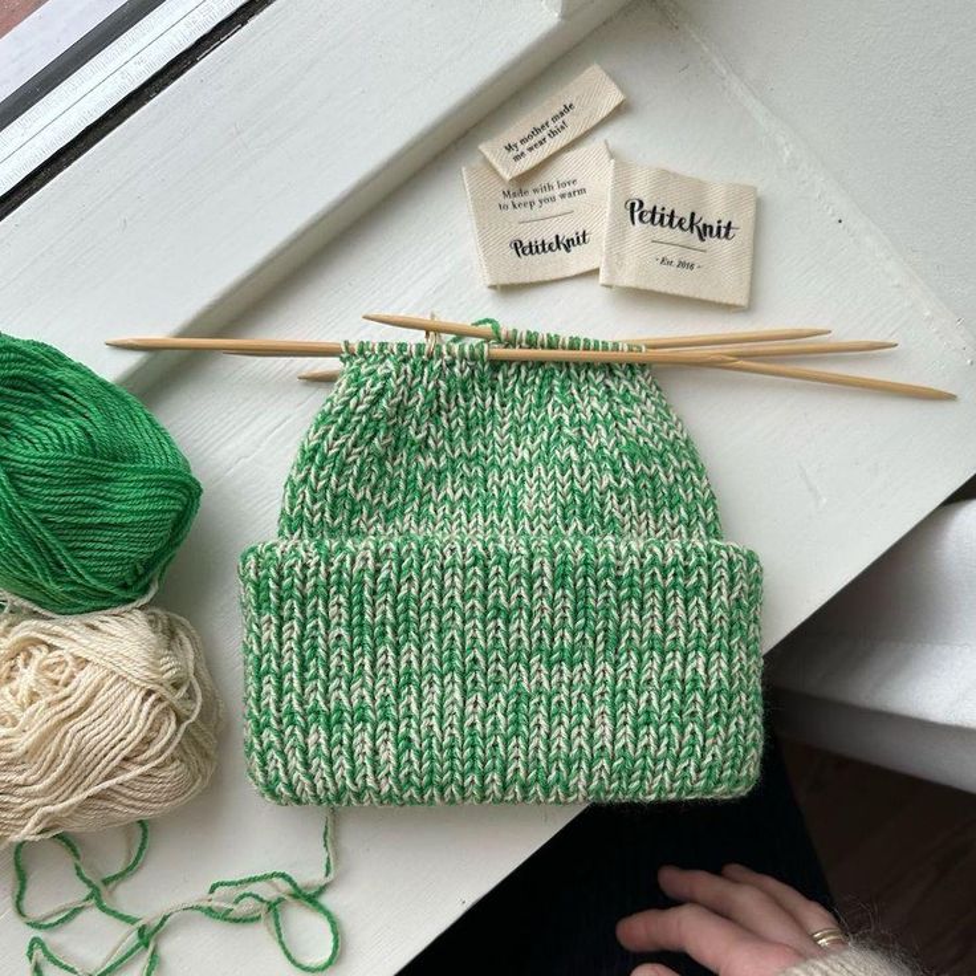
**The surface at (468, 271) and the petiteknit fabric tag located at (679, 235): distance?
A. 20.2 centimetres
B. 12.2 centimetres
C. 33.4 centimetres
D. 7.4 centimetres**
D. 7.4 centimetres

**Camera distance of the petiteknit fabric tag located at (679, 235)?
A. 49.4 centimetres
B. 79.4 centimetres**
A. 49.4 centimetres

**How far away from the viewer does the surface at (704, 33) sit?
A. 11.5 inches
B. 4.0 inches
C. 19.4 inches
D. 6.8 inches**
C. 19.4 inches

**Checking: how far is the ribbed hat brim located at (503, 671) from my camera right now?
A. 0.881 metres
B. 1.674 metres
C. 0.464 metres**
C. 0.464 metres

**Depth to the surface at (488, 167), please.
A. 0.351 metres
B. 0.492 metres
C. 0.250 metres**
B. 0.492 metres

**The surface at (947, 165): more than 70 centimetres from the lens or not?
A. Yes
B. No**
B. No

